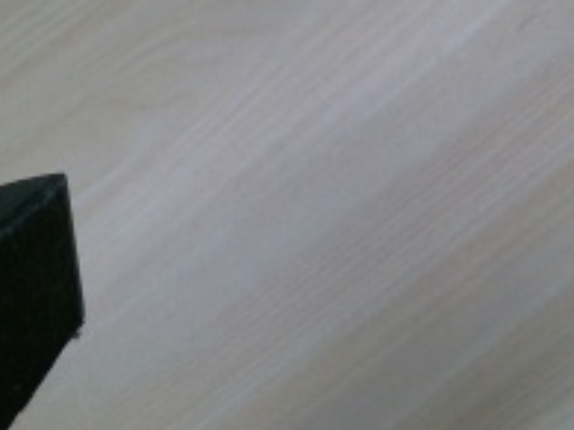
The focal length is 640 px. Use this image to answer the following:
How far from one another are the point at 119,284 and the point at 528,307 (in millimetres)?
129

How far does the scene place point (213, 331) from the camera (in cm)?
20.3

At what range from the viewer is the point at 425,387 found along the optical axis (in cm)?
18.3

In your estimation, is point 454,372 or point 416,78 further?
point 416,78

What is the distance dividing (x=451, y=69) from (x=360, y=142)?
0.128ft

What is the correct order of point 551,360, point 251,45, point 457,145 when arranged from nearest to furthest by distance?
1. point 551,360
2. point 457,145
3. point 251,45

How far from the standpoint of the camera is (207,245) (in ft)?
0.690

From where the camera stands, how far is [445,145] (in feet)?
0.657

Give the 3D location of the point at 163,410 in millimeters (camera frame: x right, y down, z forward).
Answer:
(-37, 59, 200)

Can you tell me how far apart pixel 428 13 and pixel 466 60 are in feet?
0.073

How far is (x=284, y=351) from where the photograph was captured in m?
0.196

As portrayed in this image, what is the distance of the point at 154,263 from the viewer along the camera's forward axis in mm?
213

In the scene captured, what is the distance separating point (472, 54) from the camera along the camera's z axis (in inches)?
8.10

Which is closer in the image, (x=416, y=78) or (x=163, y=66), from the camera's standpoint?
(x=416, y=78)

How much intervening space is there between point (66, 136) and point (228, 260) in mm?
77

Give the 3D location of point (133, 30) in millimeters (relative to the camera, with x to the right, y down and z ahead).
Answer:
(-55, -68, 239)

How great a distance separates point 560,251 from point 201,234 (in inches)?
4.42

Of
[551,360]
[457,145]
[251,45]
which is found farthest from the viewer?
[251,45]

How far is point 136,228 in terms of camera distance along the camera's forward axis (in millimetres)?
218

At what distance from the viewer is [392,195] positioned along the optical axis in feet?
0.656

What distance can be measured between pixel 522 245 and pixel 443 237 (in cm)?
2.4

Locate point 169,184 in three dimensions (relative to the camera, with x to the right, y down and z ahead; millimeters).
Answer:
(-39, -11, 219)

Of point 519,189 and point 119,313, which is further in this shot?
point 119,313
